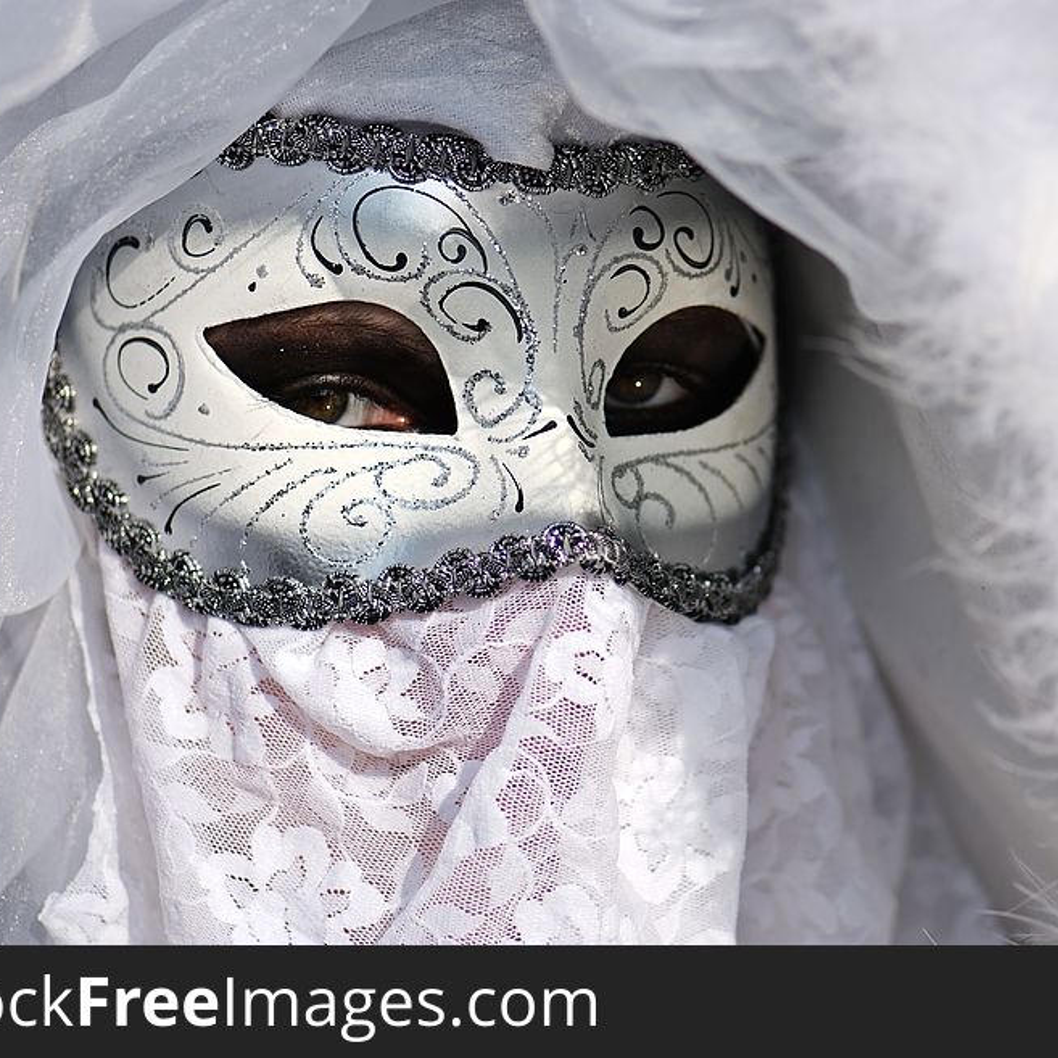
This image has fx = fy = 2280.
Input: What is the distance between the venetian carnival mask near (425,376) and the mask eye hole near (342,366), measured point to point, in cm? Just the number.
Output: 1.9
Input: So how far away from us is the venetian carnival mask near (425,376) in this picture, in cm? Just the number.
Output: 52.0
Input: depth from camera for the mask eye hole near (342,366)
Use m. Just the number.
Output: 0.520
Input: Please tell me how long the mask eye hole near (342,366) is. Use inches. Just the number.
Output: 2.3
